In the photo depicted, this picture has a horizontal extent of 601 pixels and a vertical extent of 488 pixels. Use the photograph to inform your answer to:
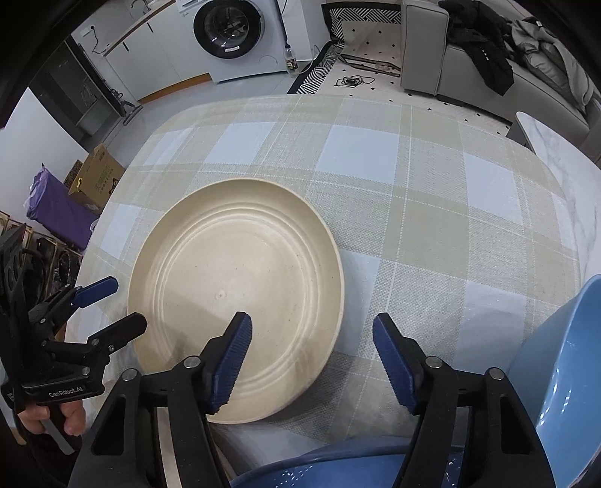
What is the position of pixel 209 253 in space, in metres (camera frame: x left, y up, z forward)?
(0.095, 0.003, 0.202)

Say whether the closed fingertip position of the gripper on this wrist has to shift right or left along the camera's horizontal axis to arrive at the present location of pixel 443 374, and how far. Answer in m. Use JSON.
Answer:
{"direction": "right", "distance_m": 0.045}

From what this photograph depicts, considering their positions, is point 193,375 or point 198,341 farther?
point 198,341

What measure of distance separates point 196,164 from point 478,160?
34.3cm

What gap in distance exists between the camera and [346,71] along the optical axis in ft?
3.606

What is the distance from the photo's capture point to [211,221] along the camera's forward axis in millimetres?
214

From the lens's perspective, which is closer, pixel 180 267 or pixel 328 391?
pixel 328 391

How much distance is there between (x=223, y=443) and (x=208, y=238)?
0.197m

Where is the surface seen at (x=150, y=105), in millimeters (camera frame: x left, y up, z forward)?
(1762, 1662, 1625)

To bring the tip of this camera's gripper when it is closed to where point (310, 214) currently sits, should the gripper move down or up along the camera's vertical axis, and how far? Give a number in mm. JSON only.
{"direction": "up", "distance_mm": 71}

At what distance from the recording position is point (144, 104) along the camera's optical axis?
66.50 inches

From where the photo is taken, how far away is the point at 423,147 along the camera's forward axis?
209 millimetres

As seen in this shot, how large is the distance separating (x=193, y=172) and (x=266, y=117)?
0.120 metres

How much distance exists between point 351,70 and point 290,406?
1644 millimetres

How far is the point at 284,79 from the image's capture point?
122.9 cm

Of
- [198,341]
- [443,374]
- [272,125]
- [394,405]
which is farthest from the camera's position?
[272,125]

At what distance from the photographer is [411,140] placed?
8.46 inches

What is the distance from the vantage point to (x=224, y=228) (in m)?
0.208

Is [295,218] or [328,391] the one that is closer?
[328,391]

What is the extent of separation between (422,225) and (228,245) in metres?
0.173

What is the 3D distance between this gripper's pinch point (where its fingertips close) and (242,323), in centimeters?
4.2

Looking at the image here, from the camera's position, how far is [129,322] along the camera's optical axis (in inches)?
4.55

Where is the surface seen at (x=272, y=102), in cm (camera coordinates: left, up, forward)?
(5.7, 22.5, 27.7)

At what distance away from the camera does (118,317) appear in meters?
0.196

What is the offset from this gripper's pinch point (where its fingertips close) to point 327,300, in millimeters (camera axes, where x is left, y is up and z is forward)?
(-11, 5, 36)

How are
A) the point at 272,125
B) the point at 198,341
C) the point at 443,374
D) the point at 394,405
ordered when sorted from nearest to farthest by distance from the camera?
the point at 443,374, the point at 394,405, the point at 198,341, the point at 272,125

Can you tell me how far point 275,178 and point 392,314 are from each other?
16.6 cm
